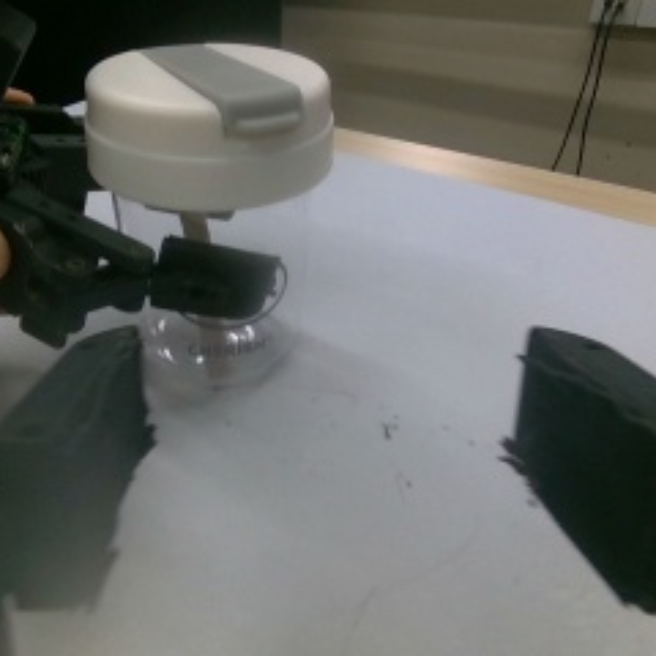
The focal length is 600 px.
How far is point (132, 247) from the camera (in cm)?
16.9
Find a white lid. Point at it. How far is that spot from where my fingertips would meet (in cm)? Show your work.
Where the fingertips would meet: at (324, 362), depth ≈ 11.2 cm
White lid: at (209, 129), depth ≈ 16.0 cm
Forward = object depth - fingertip depth = 16.0 - 11.2 = 4.8 cm
Right of the fingertips ≈ -2.7 cm
Down from the fingertips ≈ -6.0 cm
Distance = √(forward² + right² + down²) = √(4.8² + (-2.7)² + (-6.0)²) = 8.1 cm
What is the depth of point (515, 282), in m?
0.295
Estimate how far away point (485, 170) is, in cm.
46.4
